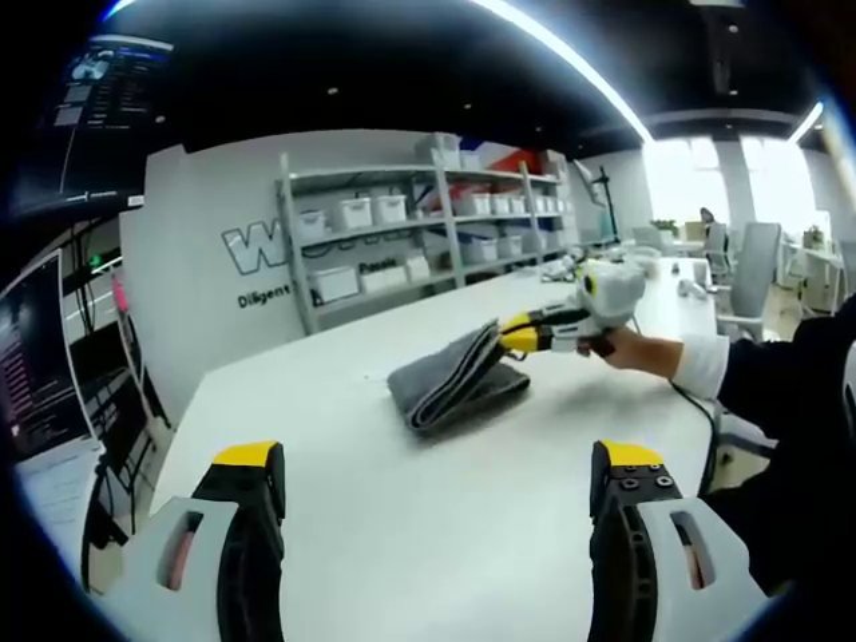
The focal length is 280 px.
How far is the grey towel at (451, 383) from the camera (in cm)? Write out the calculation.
Physical size: about 14.9 cm
Edge pixels: (400, 410), (499, 359)
Size in the image = sqrt((499 - 400)^2 + (410 - 359)^2) = 111 px
Distance from the camera = focal length * physical size / size in the image = 280 * 14.9 / 111 = 37.6 cm
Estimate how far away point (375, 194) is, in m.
2.85
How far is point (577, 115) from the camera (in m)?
3.03
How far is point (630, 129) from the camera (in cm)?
329.5
